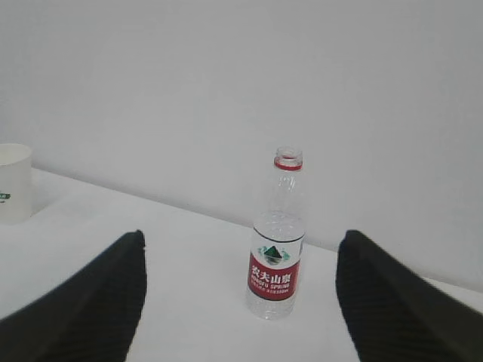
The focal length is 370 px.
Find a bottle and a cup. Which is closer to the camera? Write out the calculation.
Bottle: pixel (279, 230), depth ~ 41.9 cm
Cup: pixel (16, 156), depth ~ 62.8 cm
Compare the depths: 41.9 < 62.8
Answer: bottle
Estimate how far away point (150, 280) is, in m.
0.512
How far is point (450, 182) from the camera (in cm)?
51.6
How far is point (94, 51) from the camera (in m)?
0.644
